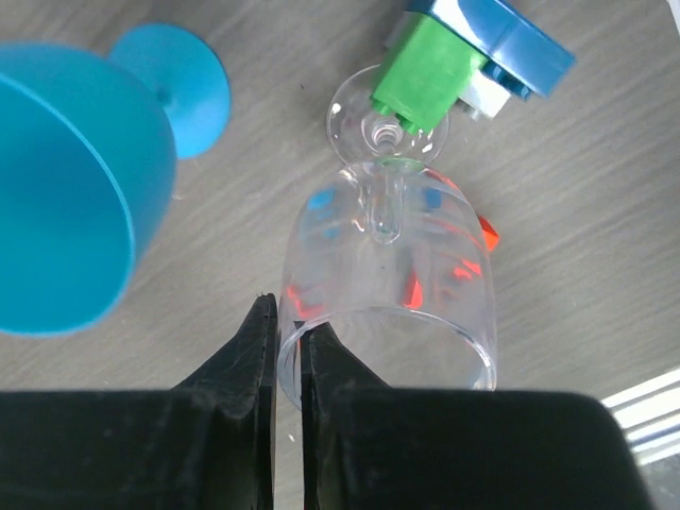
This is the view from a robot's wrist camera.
Prompt: Give the depth of the spot at pixel (51, 250) relative to the camera.
Response: 15.8 cm

Prompt: How far off is the spot at pixel (667, 299) from the spot at pixel (468, 453)?
Response: 37.3 cm

Prompt: Between the spot at pixel (193, 223) and the spot at pixel (468, 453), what's closest to the camera?
Response: The spot at pixel (468, 453)

Prompt: Which one is closer up, the spot at pixel (187, 205) or the spot at pixel (667, 299)?
Response: The spot at pixel (187, 205)

Prompt: How far apart, point to point, are the spot at pixel (57, 184) and the spot at pixel (193, 223)?
Response: 12.7 cm

